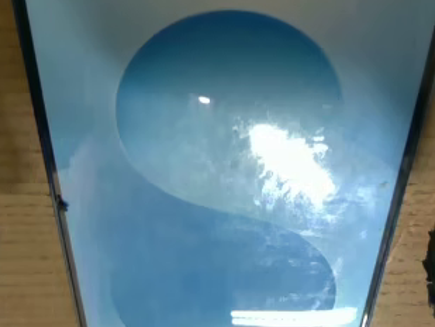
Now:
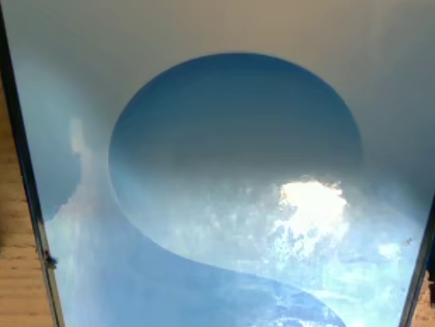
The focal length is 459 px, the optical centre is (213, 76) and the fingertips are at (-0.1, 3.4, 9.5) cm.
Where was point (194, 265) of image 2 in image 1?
[191, 207]
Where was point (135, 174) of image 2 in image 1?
[139, 124]
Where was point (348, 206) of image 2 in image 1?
[330, 151]
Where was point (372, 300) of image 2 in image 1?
[352, 239]
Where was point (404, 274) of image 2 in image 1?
[380, 214]
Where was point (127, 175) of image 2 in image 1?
[131, 125]
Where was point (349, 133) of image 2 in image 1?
[330, 84]
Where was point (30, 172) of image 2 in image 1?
[45, 128]
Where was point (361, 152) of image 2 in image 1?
[340, 102]
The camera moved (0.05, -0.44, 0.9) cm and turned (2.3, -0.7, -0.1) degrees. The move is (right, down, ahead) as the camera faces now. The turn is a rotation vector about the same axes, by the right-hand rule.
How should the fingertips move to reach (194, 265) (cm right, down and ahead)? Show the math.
Match in image 1: (191, 207)
Lens distortion: small
Corrected for the turn = (191, 207) rotated by (-2.3, 0.7, 0.1) degrees = (196, 227)
Parallax in y = 227 - 265 = -38 px
Pixels from centre = 227 - 76 = 151 px
Depth = (focal length · move down - pixels from centre · move ahead) / parallax = (459 · (-0.44) - 151 · 0.9) / (-38) = (-201.96 - 135.9) / (-38) = -337.86 / (-38) = 8.9 cm
Right of the camera = (x - centre x) · depth / focal length = (194 - 213) · 8.9 / 459 = -0.4 cm
Down from the camera = (y - centre y) · depth / focal length = (265 - 76) · 8.9 / 459 = 3.7 cm
Offset = (right, down, depth) - fingertips = (-0.4, 3.7, 8.9) - (-0.1, 3.4, 9.5) = (-0.3, 0.3, -0.6) cm
Is that point where the fingertips would close? yes
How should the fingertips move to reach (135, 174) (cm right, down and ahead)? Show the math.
Match in image 1: (139, 124)
Lens distortion: small
Corrected for the turn = (139, 124) rotated by (-2.3, 0.7, 0.1) degrees = (144, 142)
Parallax in y = 142 - 174 = -32 px
Pixels from centre = 142 - 76 = 66 px
Depth = (focal length · move down - pixels from centre · move ahead) / parallax = (459 · (-0.44) - 66 · 0.9) / (-32) = (-201.96 - 59.4) / (-32) = -261.36 / (-32) = 8.2 cm
Right of the camera = (x - centre x) · depth / focal length = (135 - 213) · 8.2 / 459 = -1.4 cm
Down from the camera = (y - centre y) · depth / focal length = (174 - 76) · 8.2 / 459 = 1.8 cm
Offset = (right, down, depth) - fingertips = (-1.4, 1.8, 8.2) - (-0.1, 3.4, 9.5) = (-1.3, -1.6, -1.3) cm
Is that point where the fingertips would close? no
